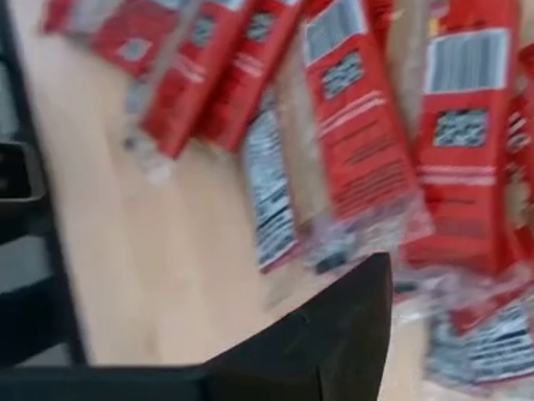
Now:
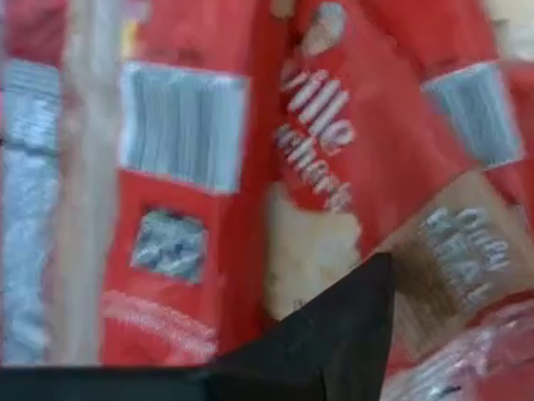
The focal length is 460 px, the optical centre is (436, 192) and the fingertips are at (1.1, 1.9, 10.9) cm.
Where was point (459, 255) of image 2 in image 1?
out of view
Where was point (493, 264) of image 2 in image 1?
out of view
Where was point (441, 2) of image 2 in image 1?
out of view
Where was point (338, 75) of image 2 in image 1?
[520, 110]
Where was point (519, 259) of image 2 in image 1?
out of view
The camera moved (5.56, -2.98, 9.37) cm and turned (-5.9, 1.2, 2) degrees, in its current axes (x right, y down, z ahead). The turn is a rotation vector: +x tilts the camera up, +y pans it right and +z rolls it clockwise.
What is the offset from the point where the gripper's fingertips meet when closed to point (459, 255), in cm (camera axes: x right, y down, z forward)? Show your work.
Match in image 1: out of view, so can't triangulate
Estimated depth ~ 10.4 cm
Right of the camera = (x - centre x) * depth / focal length = (459 - 436) * 10.4 / 460 = 0.5 cm
Down from the camera = (y - centre y) * depth / focal length = (255 - 192) * 10.4 / 460 = 1.4 cm
From the fingertips = (right, down, depth) - fingertips = (0.5, 1.4, 10.4) - (1.1, 1.9, 10.9) = (-0.6, -0.5, -0.5) cm
Is that point where the fingertips would close? yes
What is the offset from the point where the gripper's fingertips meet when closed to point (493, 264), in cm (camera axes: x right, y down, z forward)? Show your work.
Match in image 1: out of view, so can't triangulate
Estimated depth ~ 10.3 cm
Right of the camera = (x - centre x) * depth / focal length = (493 - 436) * 10.3 / 460 = 1.3 cm
Down from the camera = (y - centre y) * depth / focal length = (264 - 192) * 10.3 / 460 = 1.6 cm
From the fingertips = (right, down, depth) - fingertips = (1.3, 1.6, 10.3) - (1.1, 1.9, 10.9) = (0.2, -0.3, -0.6) cm
Is that point where the fingertips would close? yes
